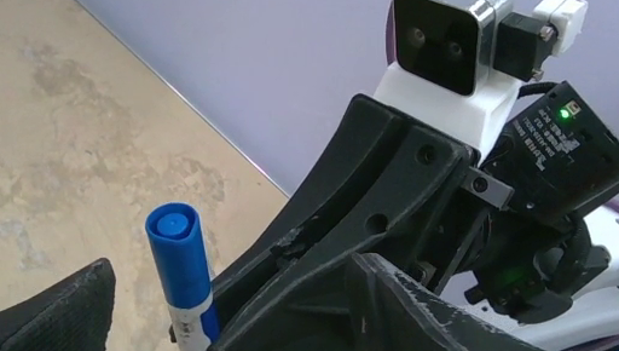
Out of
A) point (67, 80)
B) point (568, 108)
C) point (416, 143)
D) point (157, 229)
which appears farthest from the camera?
point (67, 80)

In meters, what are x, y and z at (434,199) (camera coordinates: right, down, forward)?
(0.047, 0.009, 0.203)

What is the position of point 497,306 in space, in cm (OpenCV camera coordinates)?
(11.1, 7.8, 31.8)

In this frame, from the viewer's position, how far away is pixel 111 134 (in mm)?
590

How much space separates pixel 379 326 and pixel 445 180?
0.105m

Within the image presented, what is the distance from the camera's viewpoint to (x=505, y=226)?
293 millimetres

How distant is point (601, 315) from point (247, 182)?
43.1 centimetres

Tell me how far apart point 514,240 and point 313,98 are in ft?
1.539

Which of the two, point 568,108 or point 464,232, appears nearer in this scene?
point 464,232

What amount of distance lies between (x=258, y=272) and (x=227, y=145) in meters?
0.557

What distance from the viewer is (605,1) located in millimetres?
589

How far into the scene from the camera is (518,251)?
30.4 cm

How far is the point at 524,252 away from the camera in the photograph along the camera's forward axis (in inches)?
11.91

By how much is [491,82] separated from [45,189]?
42.5cm

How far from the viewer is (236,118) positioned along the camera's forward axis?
782 millimetres

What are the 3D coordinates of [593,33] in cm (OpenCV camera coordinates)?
(31.5, -15.9, 60.5)

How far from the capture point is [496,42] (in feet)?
0.677

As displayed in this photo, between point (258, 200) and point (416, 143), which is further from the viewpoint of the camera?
point (258, 200)

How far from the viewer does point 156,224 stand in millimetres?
141

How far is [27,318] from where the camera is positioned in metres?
0.092

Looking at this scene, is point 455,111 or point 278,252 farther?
point 455,111

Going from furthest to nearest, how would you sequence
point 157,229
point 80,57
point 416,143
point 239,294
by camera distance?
point 80,57, point 416,143, point 239,294, point 157,229

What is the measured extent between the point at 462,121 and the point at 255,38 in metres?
0.551
